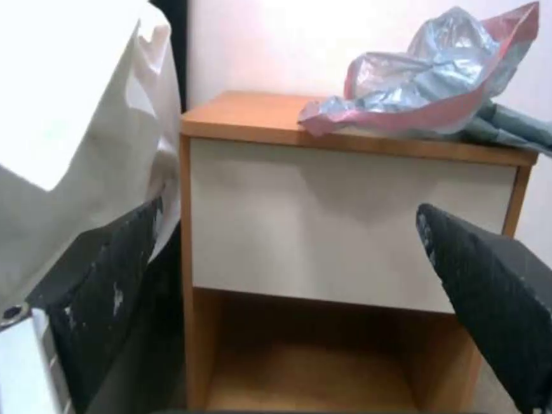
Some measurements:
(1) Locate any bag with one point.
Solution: 430,85
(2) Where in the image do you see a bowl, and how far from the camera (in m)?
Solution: Not in the image.
